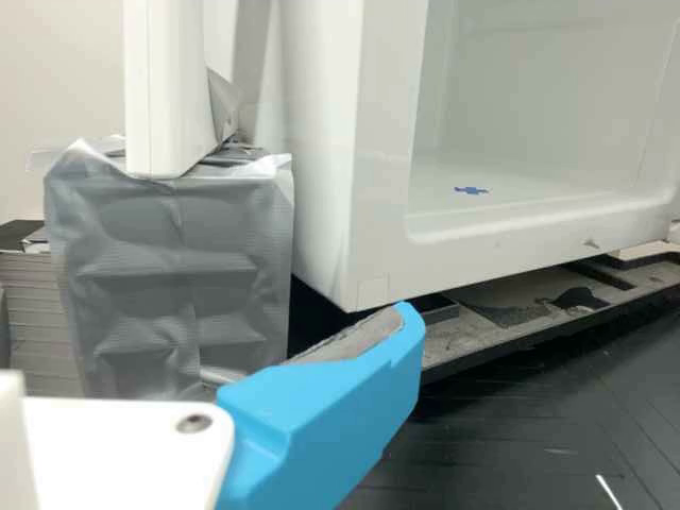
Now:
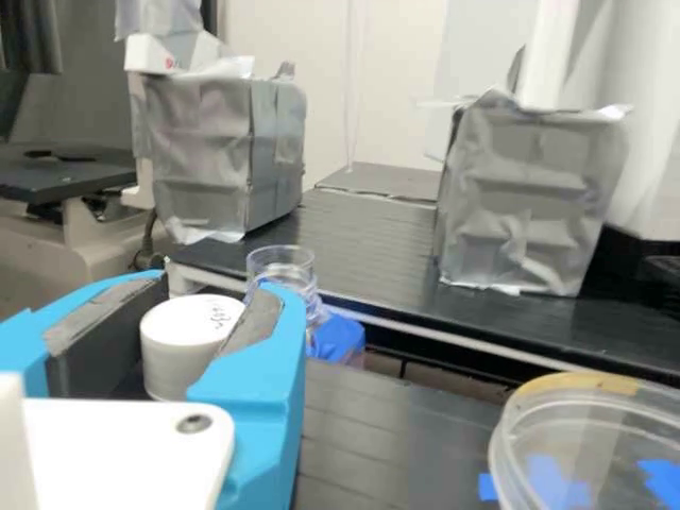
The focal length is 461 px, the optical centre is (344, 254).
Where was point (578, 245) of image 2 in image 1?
[269, 338]
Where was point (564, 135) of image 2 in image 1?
[205, 204]
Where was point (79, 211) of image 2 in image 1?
out of view
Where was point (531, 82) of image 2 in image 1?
[135, 133]
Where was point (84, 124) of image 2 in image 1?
out of view
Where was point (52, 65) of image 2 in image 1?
out of view
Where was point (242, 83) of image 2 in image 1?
out of view
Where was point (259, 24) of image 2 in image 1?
out of view
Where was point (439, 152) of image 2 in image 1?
hidden
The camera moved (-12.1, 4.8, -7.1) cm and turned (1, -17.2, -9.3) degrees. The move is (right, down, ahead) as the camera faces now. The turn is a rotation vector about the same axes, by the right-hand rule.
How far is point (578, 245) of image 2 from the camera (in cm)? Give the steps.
Match in image 1: (269, 338)
Lens distortion: small
With the camera's turn undone = (269, 338) rotated by (-1, 17.2, 9.3) degrees = (395, 344)
Shift in x = 395 - 578 = -183 px
Pixels from centre = 395 - 344 = 51 px
Depth = (focal length × move right - pixels from centre × move ahead) / shift = (461 × (-12.1) - 51 × (-7.1)) / (-183) = (-5578.1 - (-362.1)) / (-183) = -5216 / (-183) = 28.5 cm
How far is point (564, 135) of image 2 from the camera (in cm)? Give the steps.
Match in image 1: (205, 204)
Lens distortion: small
With the camera's turn undone = (205, 204) rotated by (-1, 17.2, 9.3) degrees = (356, 204)
Shift in x = 356 - 564 = -208 px
Pixels from centre = 356 - 344 = 12 px
Depth = (focal length × move right - pixels from centre × move ahead) / shift = (461 × (-12.1) - 12 × (-7.1)) / (-208) = (-5578.1 - (-85.2)) / (-208) = -5492.9 / (-208) = 26.4 cm
